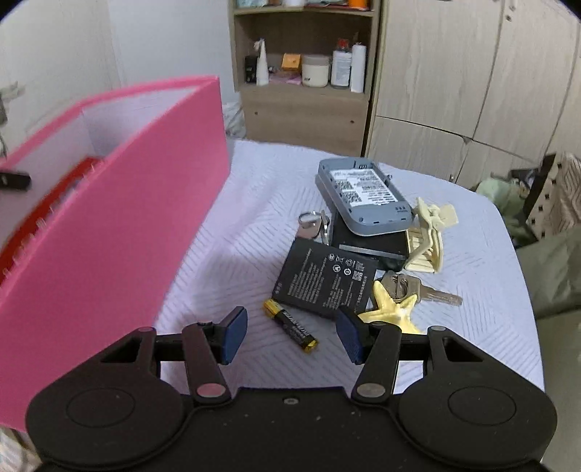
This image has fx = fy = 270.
Prompt: To find the yellow starfish in a copy of this photo flipped top-to-bottom, should you look on the left or right? Format: JSON
Response: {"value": "right"}

Prompt: Excluding the object nearer the right edge of the view, which one remains, the small battery located at (299, 335) or the yellow starfish? Format: JSON
Response: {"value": "the small battery"}

